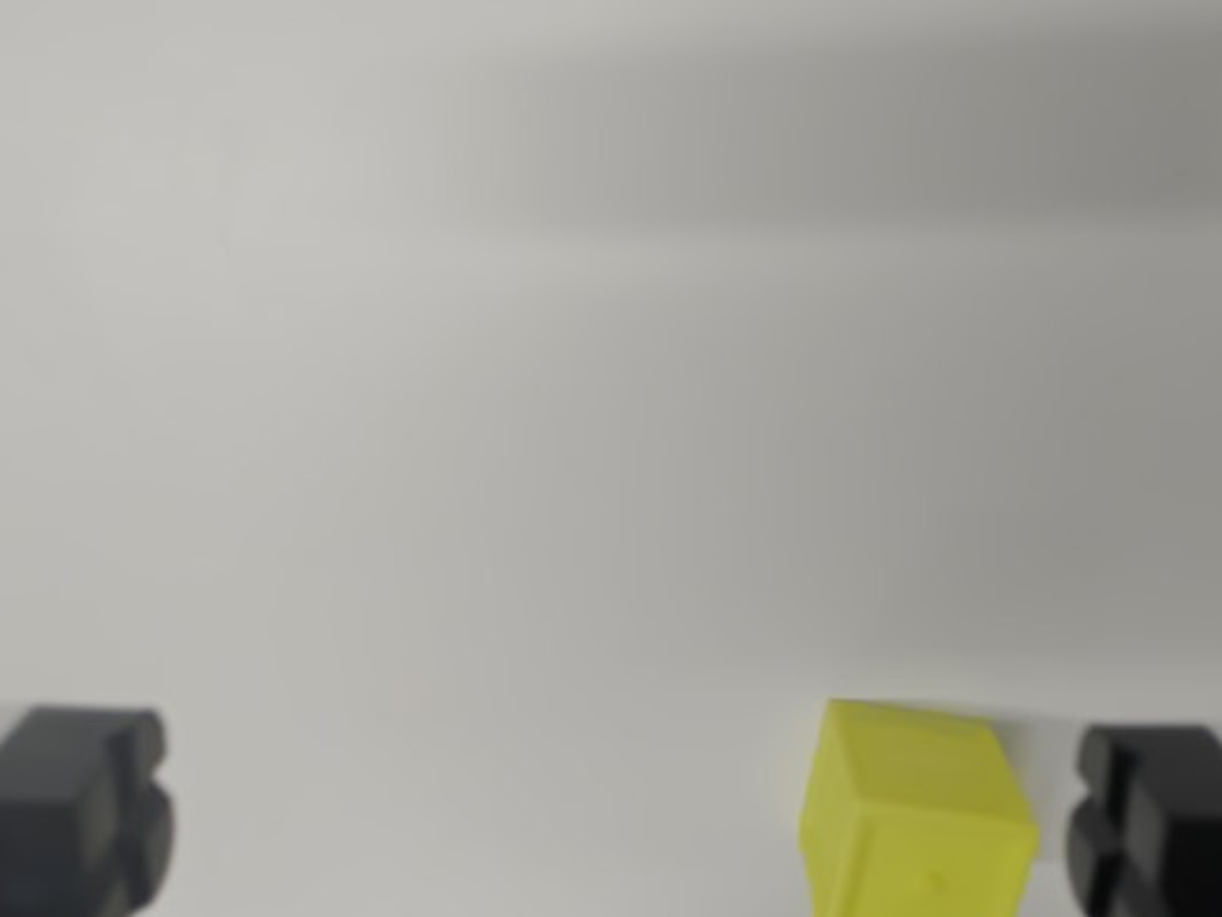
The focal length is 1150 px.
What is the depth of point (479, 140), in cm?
32.7
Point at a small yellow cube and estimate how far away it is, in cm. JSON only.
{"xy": [919, 831], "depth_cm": 32.8}
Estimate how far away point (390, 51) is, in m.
0.320
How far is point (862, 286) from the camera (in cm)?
33.5
